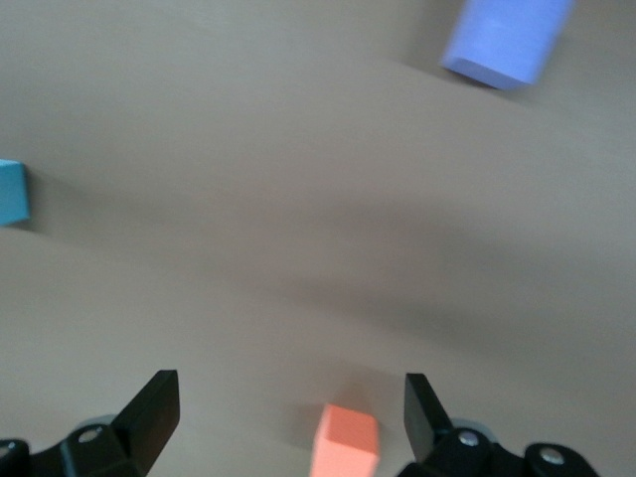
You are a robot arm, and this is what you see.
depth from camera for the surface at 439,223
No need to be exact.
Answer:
Around 39 centimeters.
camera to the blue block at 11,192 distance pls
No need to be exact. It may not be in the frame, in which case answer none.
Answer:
That's 40 centimeters.
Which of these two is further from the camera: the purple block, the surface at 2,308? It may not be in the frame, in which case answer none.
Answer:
Probably the surface at 2,308.
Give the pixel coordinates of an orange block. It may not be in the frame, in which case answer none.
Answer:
345,441
